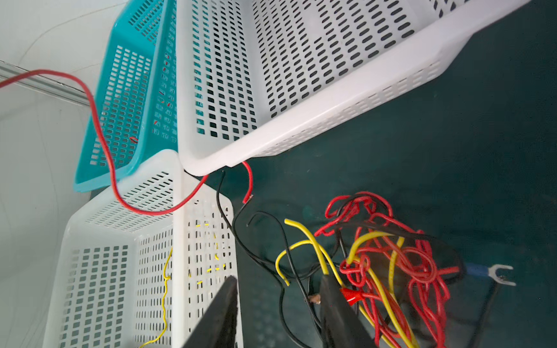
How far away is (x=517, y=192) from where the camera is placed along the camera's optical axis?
5.76 inches

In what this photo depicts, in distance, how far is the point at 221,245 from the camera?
24.9 centimetres

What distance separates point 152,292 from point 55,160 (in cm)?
56.2

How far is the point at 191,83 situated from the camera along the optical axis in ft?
0.760

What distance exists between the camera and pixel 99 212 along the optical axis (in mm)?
342

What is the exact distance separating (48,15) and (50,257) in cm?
56.9

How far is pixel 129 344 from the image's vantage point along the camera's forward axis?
38.0 cm

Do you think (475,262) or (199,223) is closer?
(475,262)

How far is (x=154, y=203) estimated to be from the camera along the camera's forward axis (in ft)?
1.040

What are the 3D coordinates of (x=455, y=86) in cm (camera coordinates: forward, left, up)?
(17.5, -14.5, 6.8)

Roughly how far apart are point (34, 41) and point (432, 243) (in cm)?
84.0

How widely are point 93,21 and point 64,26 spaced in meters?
0.072

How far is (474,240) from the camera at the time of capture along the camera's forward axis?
0.156 meters

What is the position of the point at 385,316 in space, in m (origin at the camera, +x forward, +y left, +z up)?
(0.176, -0.084, -0.105)

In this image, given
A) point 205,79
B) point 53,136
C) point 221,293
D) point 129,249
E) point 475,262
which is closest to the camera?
point 221,293

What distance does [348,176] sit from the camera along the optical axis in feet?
0.706

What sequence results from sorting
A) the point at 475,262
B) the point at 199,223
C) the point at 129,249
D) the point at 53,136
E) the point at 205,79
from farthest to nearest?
the point at 53,136 > the point at 129,249 > the point at 205,79 > the point at 199,223 > the point at 475,262

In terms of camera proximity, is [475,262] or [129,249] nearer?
[475,262]

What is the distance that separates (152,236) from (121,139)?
7.86 inches

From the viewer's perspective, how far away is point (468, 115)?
0.549 feet

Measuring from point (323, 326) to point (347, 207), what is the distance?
0.422ft

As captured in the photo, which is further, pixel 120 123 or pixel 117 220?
pixel 120 123

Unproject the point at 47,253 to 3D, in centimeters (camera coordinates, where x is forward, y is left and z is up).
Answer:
(60.2, 63.4, -20.2)
